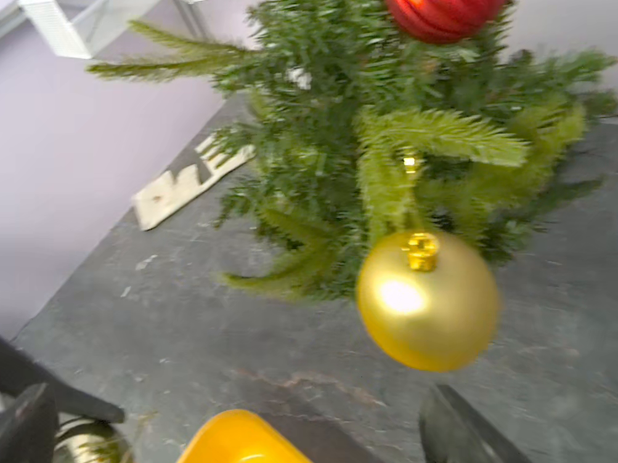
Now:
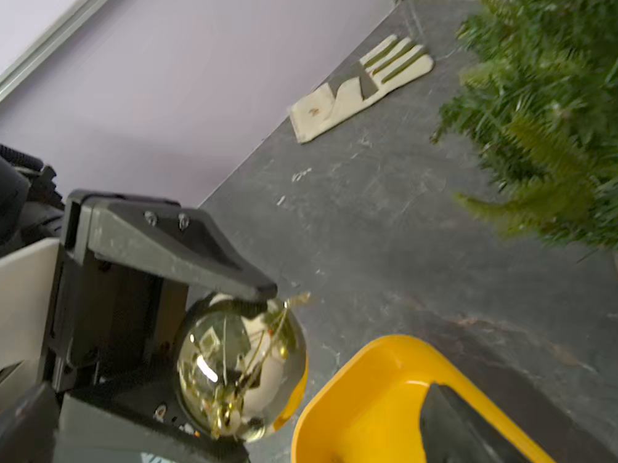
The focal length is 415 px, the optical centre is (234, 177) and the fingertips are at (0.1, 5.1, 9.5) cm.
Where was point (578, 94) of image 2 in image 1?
[293, 185]
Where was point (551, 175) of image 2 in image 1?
[306, 245]
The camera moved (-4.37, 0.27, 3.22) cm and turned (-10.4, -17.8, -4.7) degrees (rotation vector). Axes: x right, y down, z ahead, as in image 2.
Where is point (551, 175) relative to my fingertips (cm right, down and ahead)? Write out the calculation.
Same point in image 1: (306, 245)
Lens distortion: small
Without the rotation = (306, 245) rotated by (10.4, 17.8, 4.7) degrees = (446, 184)
Parallax in x = 446 − 551 = -105 px
Pixels from centre = 446 − 234 = 212 px
Depth = (focal length × move right − pixels from centre × move ahead) / parallax = (415 × (-4.37) − 212 × 3.22) / (-105) = (-1813.55 − 682.64) / (-105) = -2496.19 / (-105) = 23.8 cm
Right of the camera = (x − centre x) × depth / focal length = (551 − 234) × 23.8 / 415 = 18.2 cm
Down from the camera = (y − centre y) × depth / focal length = (175 − 177) × 23.8 / 415 = -0.1 cm
Offset = (right, down, depth) − fingertips = (18.2, -0.1, 23.8) − (0.1, 5.1, 9.5) = (18.1, -5.2, 14.3) cm
Would closing now pinch that exact spot? no
